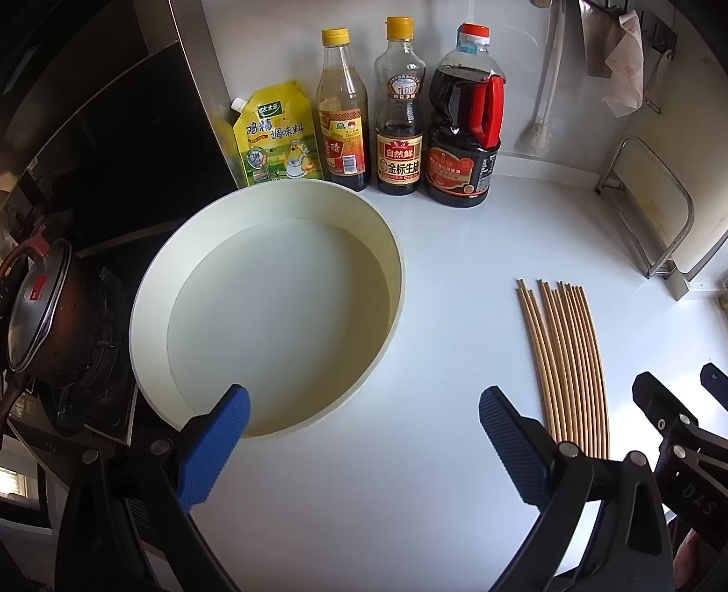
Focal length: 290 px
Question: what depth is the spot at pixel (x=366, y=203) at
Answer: approx. 28.1 cm

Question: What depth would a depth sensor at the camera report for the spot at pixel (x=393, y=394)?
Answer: approx. 25.8 cm

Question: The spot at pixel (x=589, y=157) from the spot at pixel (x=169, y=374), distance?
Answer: approx. 73.3 cm

